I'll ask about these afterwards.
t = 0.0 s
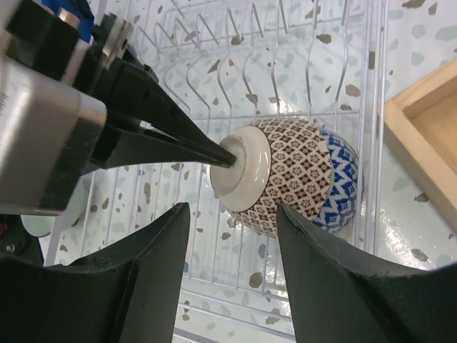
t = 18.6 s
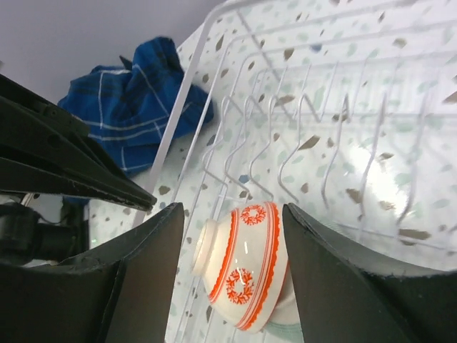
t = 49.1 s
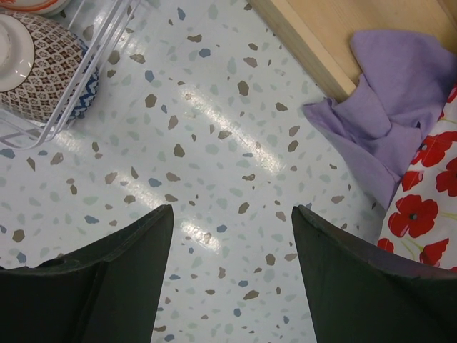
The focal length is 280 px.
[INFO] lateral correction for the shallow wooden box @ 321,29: Right
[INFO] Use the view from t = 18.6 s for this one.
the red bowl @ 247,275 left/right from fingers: 10 millimeters to the right
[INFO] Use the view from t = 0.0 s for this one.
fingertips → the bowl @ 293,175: 83 millimeters
